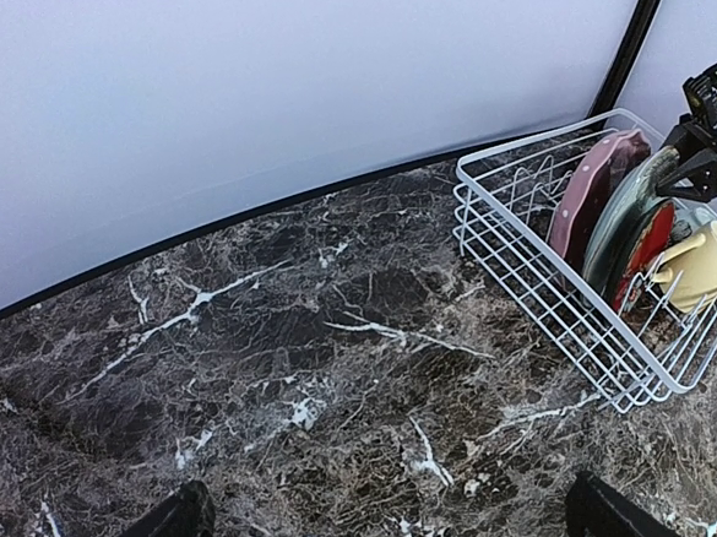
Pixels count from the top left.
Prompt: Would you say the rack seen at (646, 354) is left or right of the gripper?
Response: right

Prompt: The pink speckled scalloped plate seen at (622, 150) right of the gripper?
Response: Yep.

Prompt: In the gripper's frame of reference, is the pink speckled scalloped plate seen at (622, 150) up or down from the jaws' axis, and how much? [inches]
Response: up 2.5

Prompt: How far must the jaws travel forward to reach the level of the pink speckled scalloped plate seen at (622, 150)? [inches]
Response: 12.6

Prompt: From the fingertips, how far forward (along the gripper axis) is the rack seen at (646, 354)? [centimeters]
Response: 17.9

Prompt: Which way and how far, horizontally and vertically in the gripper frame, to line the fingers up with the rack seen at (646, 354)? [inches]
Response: right 8.2 and down 3.2

